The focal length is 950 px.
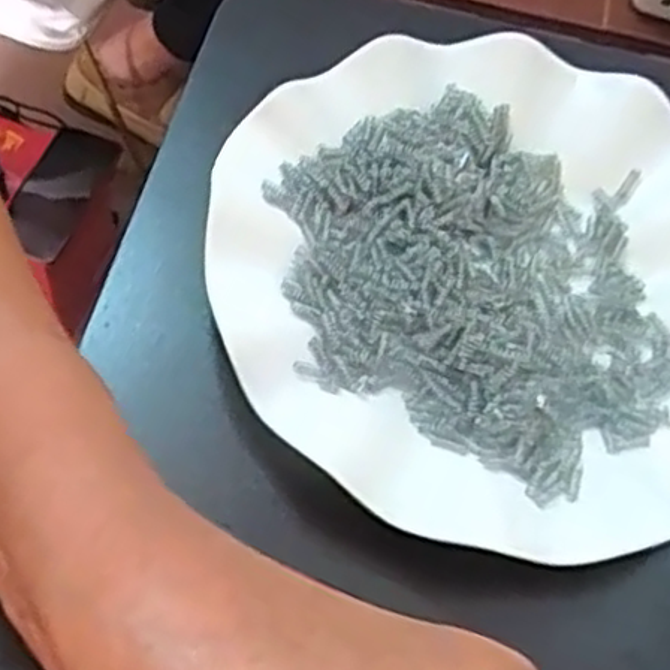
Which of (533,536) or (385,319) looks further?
(385,319)

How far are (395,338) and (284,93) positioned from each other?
3.75 inches

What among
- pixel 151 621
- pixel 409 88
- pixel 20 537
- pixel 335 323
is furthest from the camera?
pixel 409 88

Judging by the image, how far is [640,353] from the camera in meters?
0.318

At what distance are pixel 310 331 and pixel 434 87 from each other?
10.9 cm

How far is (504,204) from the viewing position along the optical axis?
1.098 feet

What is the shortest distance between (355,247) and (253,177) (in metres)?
0.041

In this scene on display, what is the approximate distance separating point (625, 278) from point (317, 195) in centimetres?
10.8

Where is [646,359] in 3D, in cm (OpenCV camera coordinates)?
(9.8, 0.7, 31.7)

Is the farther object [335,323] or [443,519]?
[335,323]

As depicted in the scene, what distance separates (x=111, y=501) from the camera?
0.633 ft

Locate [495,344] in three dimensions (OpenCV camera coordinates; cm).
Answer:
(4.9, 0.2, 30.1)

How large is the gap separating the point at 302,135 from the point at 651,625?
18.3 cm

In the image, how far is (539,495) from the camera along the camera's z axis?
0.286 meters

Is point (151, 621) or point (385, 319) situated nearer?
point (151, 621)

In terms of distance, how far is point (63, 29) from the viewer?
0.890m

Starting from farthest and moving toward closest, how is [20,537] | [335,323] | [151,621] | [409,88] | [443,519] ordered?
[409,88]
[335,323]
[443,519]
[20,537]
[151,621]

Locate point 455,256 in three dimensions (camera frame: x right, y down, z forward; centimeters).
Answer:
(3.8, -2.6, 31.0)

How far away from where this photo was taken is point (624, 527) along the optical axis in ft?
0.920

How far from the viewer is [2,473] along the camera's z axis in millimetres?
202

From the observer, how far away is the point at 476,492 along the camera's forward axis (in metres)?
0.281

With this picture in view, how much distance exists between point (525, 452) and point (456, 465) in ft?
0.069

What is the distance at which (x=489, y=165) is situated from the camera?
335 mm
